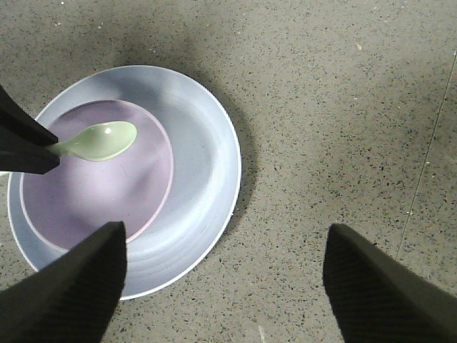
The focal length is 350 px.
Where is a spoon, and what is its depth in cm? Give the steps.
Position in the image: (102, 141)
Endpoints: (86, 128), (101, 160)
Size in pixels = √((101 - 86)² + (160 - 128)²) = 35 px
True size ≈ 2.8 cm
Depth = focal length · true size / size in pixels = 350 · 2.8 / 35 = 28.0 cm
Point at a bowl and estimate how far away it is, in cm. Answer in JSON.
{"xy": [68, 201], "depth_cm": 33.1}
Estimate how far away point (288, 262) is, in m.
0.310
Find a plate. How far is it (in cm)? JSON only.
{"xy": [193, 219], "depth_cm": 32.7}
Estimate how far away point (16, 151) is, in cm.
24.3
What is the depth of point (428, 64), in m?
0.358
